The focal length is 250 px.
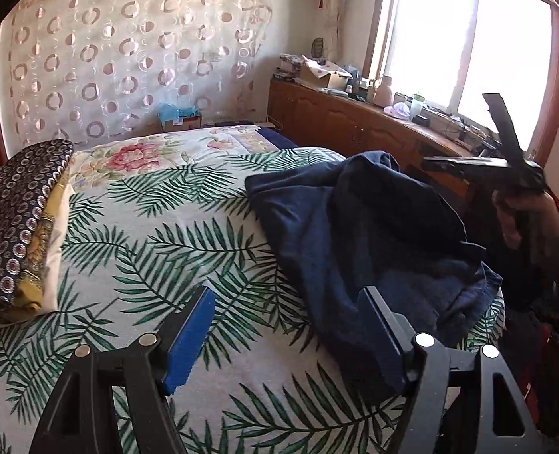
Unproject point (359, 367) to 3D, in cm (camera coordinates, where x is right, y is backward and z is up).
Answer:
(6.0, -15.8, -10.6)

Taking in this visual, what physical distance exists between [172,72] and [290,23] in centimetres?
113.4

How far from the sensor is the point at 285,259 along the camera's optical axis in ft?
0.765

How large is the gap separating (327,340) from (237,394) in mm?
82

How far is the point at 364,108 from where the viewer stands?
52.71 inches

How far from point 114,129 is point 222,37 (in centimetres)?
111.3

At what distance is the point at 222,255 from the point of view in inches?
9.89

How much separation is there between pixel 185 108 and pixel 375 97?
4.775ft

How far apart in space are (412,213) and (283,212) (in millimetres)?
146

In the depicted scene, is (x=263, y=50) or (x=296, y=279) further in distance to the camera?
(x=263, y=50)

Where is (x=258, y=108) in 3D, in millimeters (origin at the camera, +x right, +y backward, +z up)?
(-196, -2085, 1095)

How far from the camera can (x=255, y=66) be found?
180.0 cm

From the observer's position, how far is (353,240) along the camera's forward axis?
24.5 cm

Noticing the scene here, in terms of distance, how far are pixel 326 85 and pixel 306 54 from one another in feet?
2.444

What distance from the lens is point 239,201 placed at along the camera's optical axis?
325 millimetres

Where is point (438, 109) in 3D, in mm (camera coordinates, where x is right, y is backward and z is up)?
(1094, -1308, 822)

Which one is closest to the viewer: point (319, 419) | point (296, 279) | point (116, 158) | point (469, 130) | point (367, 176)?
point (319, 419)

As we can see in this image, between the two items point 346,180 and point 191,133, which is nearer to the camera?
point 346,180

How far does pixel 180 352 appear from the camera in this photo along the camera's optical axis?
0.072m

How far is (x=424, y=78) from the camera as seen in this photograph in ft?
4.304

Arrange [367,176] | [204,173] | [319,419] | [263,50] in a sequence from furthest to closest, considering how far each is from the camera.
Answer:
[263,50] > [204,173] > [367,176] > [319,419]

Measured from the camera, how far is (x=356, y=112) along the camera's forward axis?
1391mm

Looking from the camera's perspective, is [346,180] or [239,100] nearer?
[346,180]
